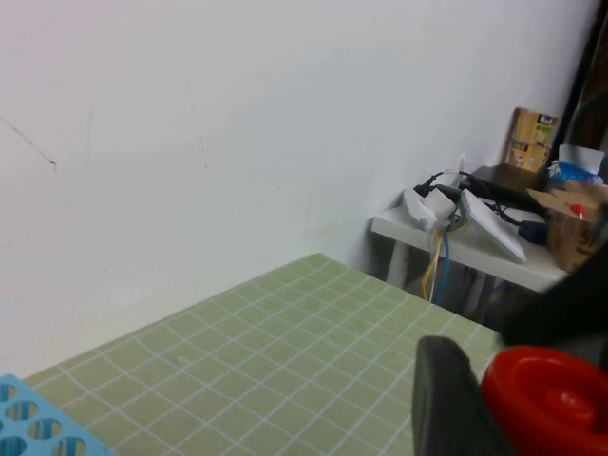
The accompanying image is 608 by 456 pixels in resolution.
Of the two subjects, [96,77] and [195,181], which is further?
[195,181]

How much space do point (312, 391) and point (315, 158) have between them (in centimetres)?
39.1

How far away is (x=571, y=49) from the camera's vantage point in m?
1.927

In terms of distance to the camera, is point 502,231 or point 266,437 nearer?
point 266,437

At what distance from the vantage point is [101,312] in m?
0.664

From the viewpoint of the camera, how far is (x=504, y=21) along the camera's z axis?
1.361 meters

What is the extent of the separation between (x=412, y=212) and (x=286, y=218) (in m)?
0.329

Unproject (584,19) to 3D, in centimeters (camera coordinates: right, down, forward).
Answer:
(93.2, -71.7, 194.5)

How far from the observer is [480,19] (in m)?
1.240

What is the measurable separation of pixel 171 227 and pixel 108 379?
0.190 meters

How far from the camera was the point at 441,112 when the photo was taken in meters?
1.249

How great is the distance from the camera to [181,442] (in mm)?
556

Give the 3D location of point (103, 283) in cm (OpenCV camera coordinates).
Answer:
(-22.7, 5.6, 65.1)

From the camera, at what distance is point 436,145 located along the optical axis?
4.239ft

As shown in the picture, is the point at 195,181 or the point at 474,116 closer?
the point at 195,181

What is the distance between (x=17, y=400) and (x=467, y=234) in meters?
0.857

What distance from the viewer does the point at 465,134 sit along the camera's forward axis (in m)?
1.417
